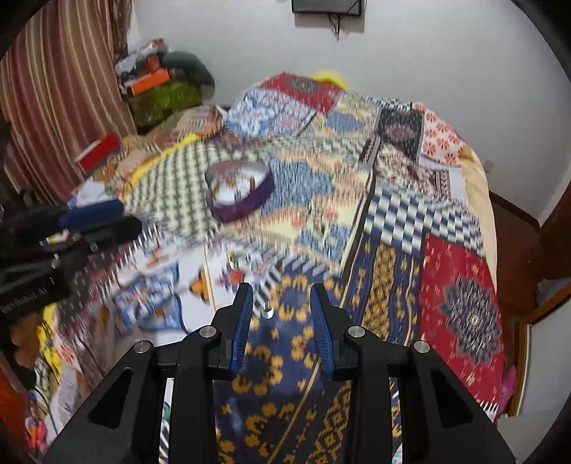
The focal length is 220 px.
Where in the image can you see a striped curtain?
(53, 89)

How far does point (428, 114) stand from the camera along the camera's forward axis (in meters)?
0.494

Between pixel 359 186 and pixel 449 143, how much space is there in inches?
17.59

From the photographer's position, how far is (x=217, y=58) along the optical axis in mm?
1201

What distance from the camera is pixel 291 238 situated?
0.224 meters

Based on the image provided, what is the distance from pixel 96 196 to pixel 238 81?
1290mm

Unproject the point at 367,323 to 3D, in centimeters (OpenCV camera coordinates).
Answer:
(7.6, 7.4, 16.7)

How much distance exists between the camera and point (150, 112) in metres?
1.259

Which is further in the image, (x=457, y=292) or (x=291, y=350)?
(x=457, y=292)

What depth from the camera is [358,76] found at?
3.350 ft

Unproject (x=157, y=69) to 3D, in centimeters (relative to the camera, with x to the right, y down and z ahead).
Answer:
(-82.1, -113.3, 100.1)

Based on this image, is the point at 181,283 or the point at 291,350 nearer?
the point at 291,350

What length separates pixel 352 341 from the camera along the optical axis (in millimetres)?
72

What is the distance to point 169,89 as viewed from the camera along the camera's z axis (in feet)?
3.865

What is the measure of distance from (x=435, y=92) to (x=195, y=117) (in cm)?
138.6

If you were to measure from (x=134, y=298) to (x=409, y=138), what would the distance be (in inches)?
27.08

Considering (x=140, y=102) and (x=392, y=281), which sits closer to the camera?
(x=392, y=281)

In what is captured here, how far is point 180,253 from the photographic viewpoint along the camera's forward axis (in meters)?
0.237
